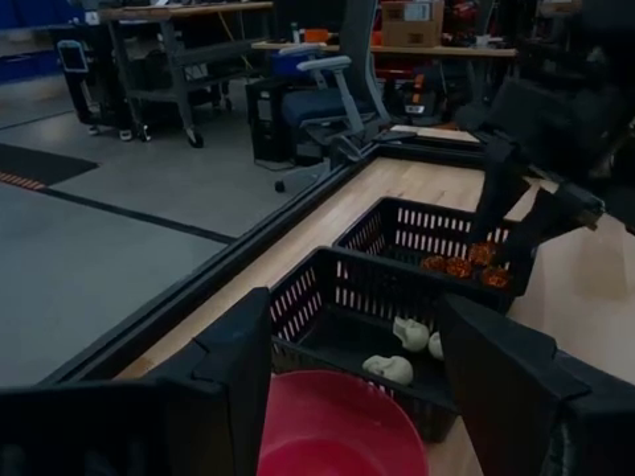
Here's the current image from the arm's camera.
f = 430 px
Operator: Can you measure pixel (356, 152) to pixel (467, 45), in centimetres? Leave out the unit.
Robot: 215.3
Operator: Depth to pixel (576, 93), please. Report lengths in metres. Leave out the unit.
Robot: 0.254
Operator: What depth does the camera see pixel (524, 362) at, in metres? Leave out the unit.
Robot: 0.068
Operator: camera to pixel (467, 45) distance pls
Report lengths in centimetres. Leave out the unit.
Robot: 239.9
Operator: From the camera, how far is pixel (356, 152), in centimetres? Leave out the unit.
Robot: 65.1
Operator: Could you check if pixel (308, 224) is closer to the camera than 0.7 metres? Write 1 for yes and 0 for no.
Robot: 1
